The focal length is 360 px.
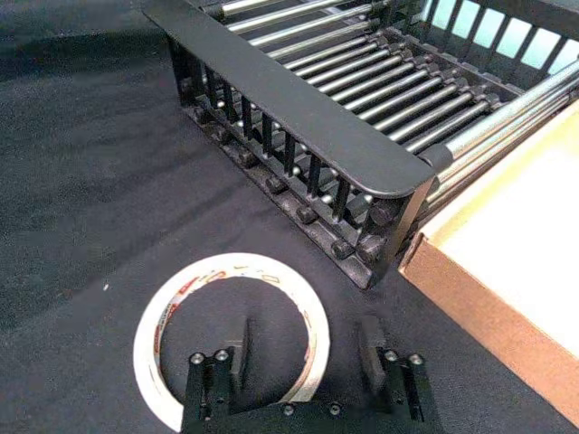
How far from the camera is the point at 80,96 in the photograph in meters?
0.313

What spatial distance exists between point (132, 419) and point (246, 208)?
13.3 centimetres

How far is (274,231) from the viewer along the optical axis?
0.741 ft

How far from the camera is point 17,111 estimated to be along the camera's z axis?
0.295 m

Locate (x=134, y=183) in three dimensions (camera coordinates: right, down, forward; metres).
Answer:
(-0.110, -0.027, 0.248)

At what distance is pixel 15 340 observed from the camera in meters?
0.176

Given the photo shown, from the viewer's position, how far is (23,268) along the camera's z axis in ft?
0.661

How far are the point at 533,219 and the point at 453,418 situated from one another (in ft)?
0.491

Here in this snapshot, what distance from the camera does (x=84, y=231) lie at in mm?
220

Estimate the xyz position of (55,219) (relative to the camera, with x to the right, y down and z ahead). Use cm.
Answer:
(-15.0, -0.2, 22.5)

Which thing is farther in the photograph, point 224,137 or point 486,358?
point 224,137

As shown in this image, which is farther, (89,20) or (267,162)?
(89,20)

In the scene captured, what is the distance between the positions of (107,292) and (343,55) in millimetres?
294

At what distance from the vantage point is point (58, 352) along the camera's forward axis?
17.3 centimetres

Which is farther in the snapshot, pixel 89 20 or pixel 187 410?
pixel 89 20

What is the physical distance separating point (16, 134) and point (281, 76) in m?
0.233

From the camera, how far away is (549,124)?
0.240 meters

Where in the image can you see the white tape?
(231, 264)
